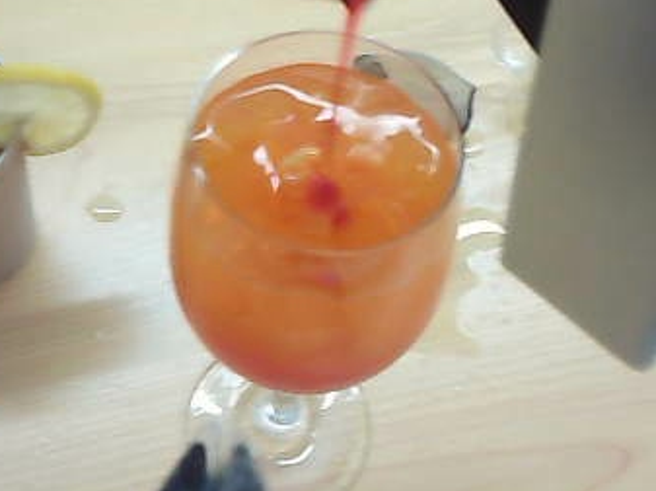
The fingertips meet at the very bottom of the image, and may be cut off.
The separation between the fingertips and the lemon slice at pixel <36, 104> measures 24.7 centimetres.
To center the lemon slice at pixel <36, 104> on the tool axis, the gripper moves 8.9 centimetres to the left and 6.9 centimetres down.
